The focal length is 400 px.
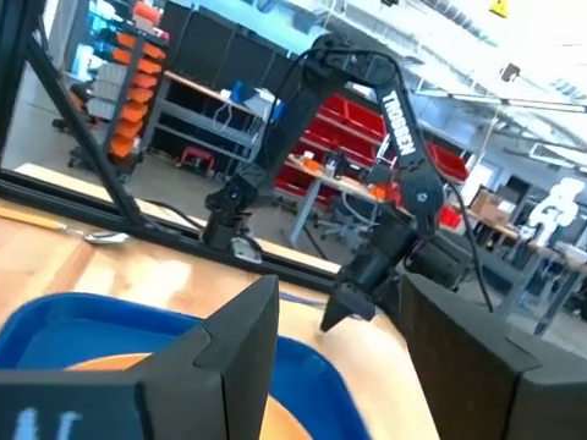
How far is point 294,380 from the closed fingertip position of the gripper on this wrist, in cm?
38.8

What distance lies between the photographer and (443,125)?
495.9cm

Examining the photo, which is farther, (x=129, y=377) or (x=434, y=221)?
(x=434, y=221)

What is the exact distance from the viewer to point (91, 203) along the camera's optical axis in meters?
0.632

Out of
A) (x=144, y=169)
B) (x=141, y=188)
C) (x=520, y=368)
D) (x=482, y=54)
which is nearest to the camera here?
(x=520, y=368)

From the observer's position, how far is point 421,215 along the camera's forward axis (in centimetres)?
53.5

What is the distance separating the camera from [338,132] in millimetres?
4009

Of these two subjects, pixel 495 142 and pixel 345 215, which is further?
pixel 495 142

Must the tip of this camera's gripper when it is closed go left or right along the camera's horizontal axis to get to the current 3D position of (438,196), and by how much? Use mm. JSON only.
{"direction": "right", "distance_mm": 180}

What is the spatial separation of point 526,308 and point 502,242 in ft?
2.073

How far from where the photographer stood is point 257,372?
0.079 metres

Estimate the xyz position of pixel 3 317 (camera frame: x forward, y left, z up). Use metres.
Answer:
(0.368, 0.270, -0.090)

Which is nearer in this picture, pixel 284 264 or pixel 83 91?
pixel 284 264

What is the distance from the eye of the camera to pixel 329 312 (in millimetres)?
590

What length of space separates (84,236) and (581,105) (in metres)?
5.367

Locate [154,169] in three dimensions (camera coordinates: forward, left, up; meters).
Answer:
(3.943, 1.376, 0.502)

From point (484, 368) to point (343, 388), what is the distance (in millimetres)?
417

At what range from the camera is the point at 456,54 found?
4.608 m

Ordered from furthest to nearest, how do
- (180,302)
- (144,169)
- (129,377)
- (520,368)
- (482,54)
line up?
(482,54) → (144,169) → (180,302) → (520,368) → (129,377)

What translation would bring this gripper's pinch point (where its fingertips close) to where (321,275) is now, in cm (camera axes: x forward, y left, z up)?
(66.5, -4.2, -9.0)

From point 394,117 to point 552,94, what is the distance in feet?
16.708

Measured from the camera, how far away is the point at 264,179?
64.8 centimetres

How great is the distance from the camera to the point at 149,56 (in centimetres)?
333.5

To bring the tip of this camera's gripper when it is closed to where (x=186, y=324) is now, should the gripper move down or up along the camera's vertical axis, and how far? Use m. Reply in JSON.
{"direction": "down", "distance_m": 0.100}

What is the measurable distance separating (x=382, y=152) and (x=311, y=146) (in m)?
0.748

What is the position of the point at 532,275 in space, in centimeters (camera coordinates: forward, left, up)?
(317.9, -194.7, -45.4)

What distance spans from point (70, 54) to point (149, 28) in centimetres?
89.8
